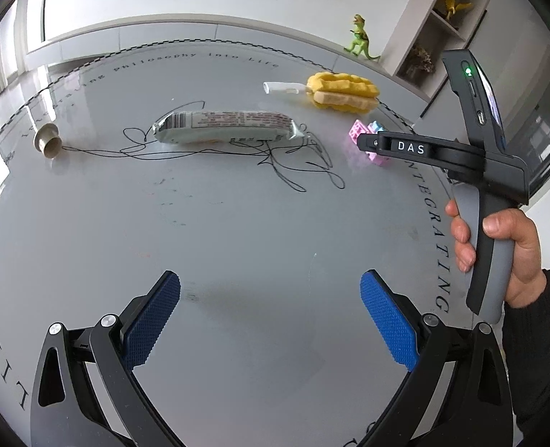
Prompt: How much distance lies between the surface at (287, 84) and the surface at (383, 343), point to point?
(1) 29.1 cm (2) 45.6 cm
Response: 1

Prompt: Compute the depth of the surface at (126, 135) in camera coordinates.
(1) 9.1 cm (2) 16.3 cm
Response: 2

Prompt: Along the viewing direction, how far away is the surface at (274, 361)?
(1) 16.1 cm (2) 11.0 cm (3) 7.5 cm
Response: 2

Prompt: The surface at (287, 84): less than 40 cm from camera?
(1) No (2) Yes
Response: 2

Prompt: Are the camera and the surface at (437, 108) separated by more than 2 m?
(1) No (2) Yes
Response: 1

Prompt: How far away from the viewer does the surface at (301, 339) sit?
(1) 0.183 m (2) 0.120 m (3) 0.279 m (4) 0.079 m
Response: 2

